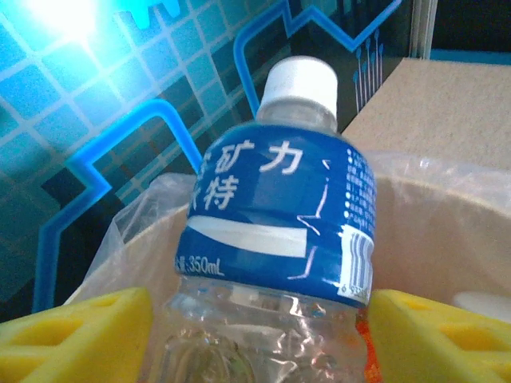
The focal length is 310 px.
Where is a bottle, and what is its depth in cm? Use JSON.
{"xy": [275, 215], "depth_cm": 9.2}
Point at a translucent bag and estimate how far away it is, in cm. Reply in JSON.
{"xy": [148, 211], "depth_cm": 17.9}
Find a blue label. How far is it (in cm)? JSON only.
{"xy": [263, 239], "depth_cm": 9.1}
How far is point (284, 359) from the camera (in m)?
0.089
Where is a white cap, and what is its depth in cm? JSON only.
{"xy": [299, 84], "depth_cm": 11.9}
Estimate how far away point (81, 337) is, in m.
0.063
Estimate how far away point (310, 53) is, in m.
0.477
